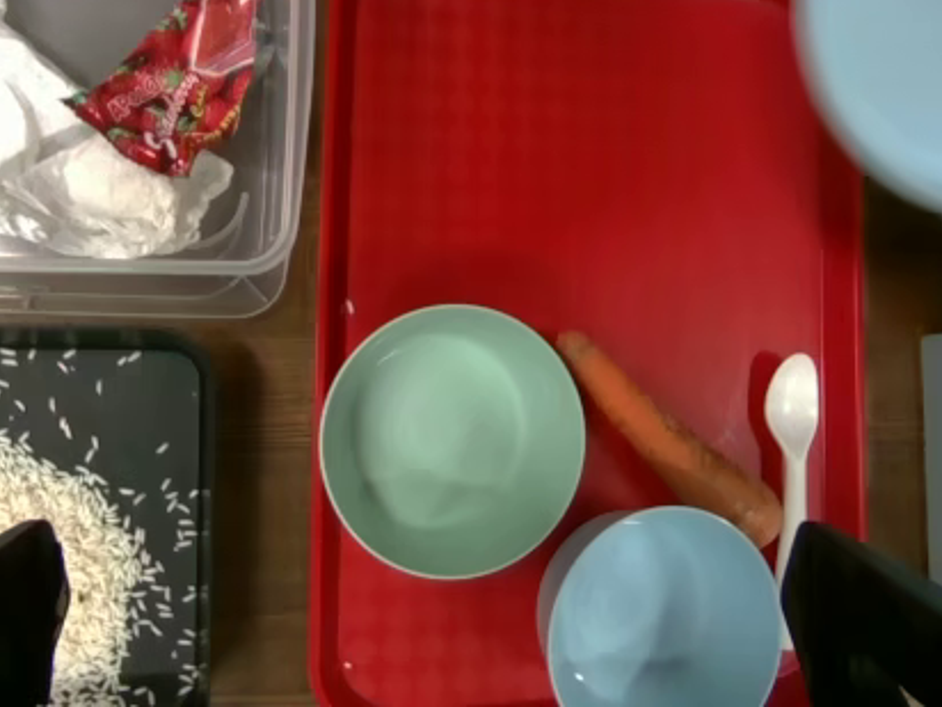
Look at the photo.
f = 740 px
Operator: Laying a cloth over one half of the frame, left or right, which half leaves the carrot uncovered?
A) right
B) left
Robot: B) left
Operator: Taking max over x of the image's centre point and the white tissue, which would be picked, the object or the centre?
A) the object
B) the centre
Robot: B) the centre
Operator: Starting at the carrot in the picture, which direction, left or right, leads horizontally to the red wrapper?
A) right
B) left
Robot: B) left
